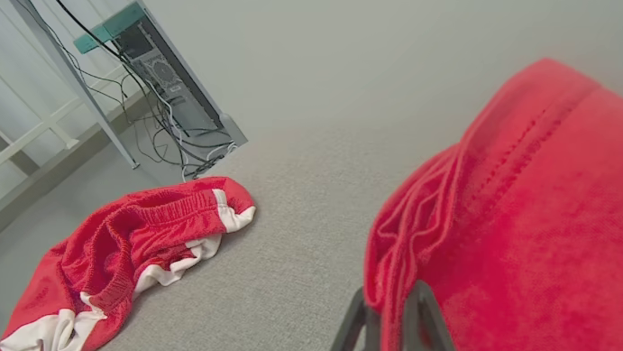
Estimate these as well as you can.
The segment joining the point at (105, 165) and the wired computer tower located at (158, 73) has a length of 81 cm.
The wired computer tower located at (158, 73) lies at roughly 162 cm from the camera.
The point at (105, 165) lies at roughly 223 cm from the camera.
Seen from the camera, of the point at (83, 286) and the point at (393, 3) the further one is the point at (393, 3).
The camera is separated from the point at (447, 39) by 65 cm.
The depth of the point at (115, 296) minus the depth of the point at (296, 256) comes out to 5 cm.
